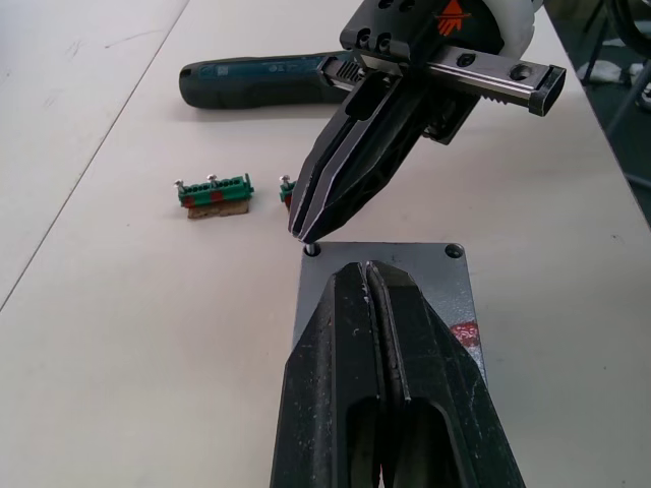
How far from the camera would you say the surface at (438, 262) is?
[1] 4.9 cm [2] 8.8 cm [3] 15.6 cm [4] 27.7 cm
3
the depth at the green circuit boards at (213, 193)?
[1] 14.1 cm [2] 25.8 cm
2
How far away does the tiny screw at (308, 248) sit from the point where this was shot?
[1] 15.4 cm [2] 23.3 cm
1
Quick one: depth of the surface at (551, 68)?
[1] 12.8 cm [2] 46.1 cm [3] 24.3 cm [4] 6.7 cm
1
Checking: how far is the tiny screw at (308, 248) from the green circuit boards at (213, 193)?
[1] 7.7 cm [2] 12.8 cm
2
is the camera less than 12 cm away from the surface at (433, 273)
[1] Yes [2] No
2
